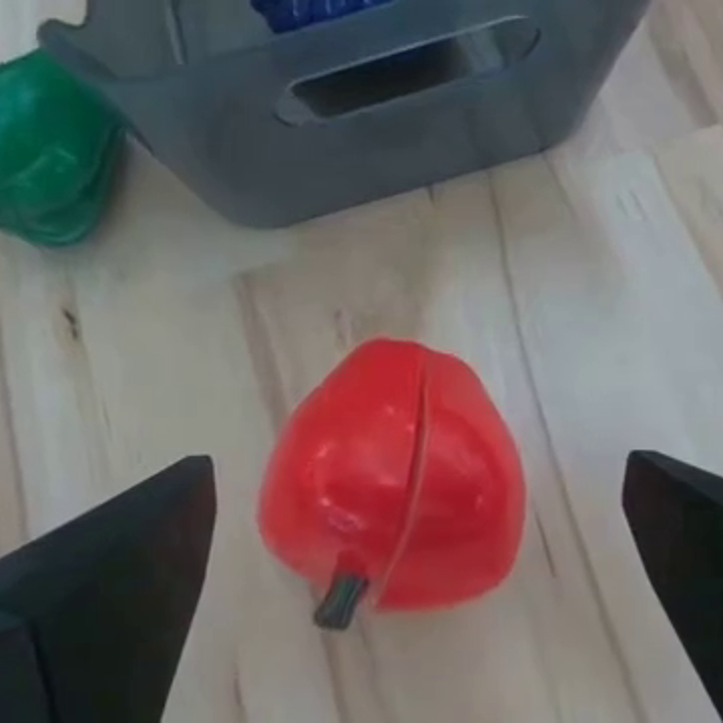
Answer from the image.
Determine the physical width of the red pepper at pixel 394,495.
My estimate is 57 mm.
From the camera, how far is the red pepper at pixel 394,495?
Somewhere near 127 mm.
